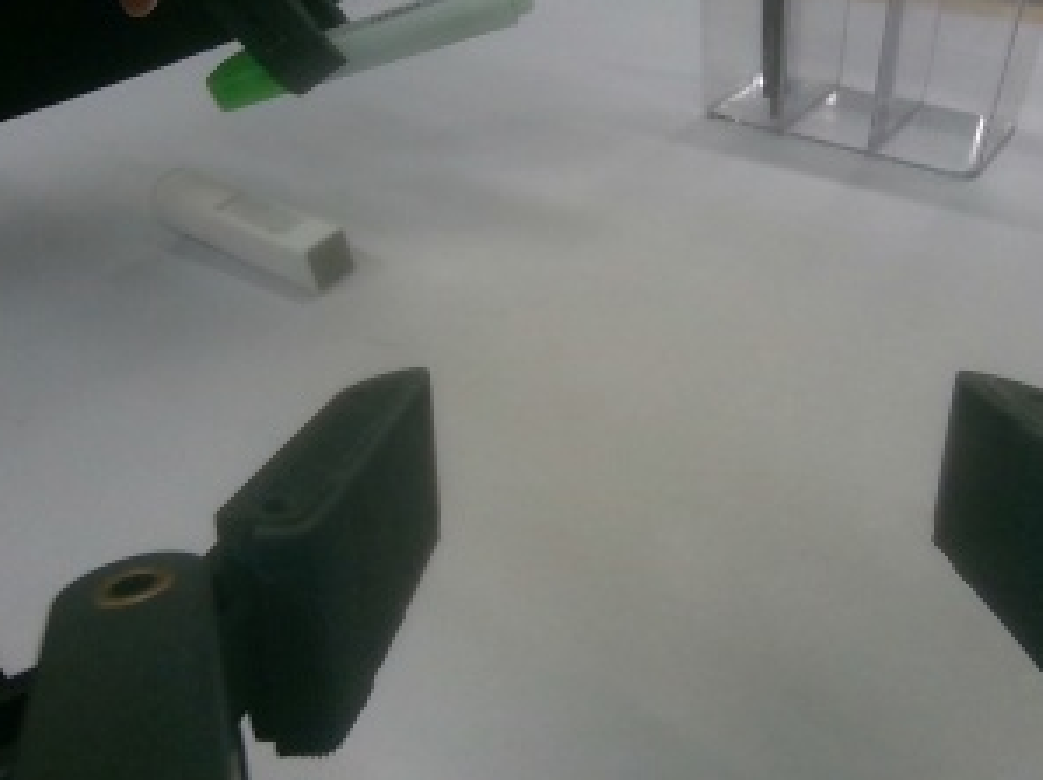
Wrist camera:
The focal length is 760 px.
Distance of the highlighter at <481, 5> relative to the eraser at <271, 236>? Use meters. Answer in a sentence.
Answer: The Euclidean distance from the eraser at <271, 236> to the highlighter at <481, 5> measures 0.110 metres.
How wide is the eraser from the gripper's point of view? Use meters. Answer in a sentence.
Answer: The width across the eraser works out to 0.022 metres.
